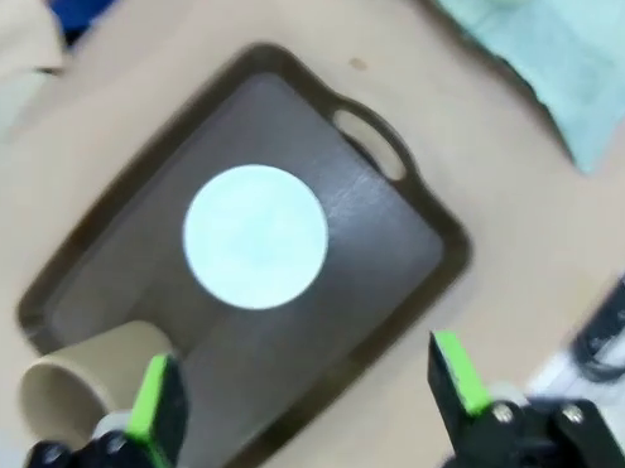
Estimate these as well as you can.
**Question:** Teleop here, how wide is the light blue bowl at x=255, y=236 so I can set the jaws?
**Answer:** Something like 11.7 cm.

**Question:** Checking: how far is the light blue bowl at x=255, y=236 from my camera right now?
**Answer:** Looks like 36.1 cm.

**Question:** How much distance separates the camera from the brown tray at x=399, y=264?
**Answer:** 42.0 cm, roughly.

